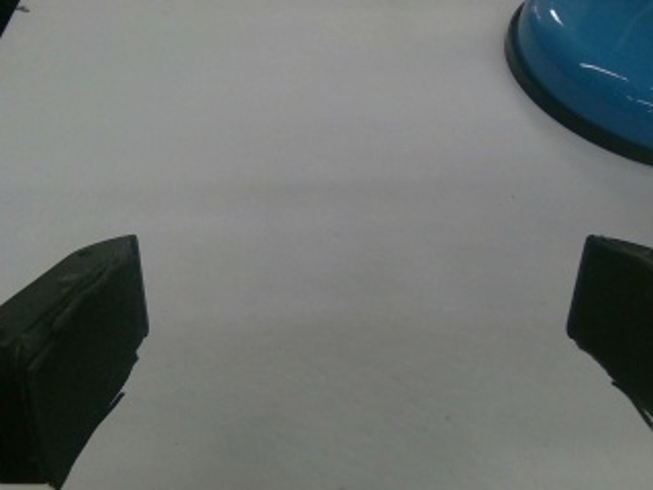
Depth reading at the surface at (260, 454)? 4.8 in
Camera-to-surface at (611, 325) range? 3.4 in
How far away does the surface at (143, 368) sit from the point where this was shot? 5.2 in
